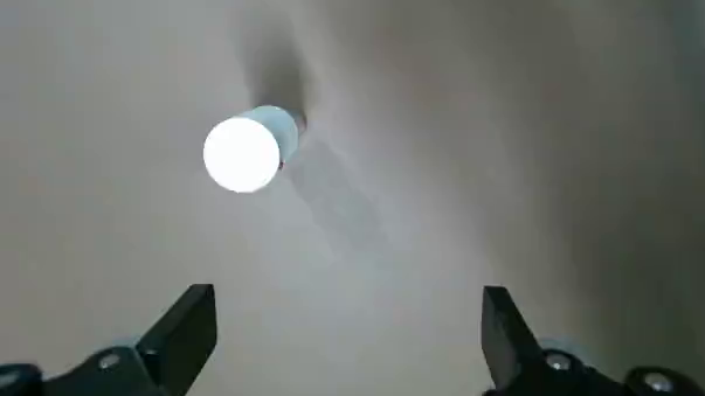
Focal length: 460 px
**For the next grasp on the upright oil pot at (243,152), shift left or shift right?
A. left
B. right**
A.

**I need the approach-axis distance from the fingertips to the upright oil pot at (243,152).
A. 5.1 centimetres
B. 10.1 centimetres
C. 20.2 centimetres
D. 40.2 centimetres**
C.

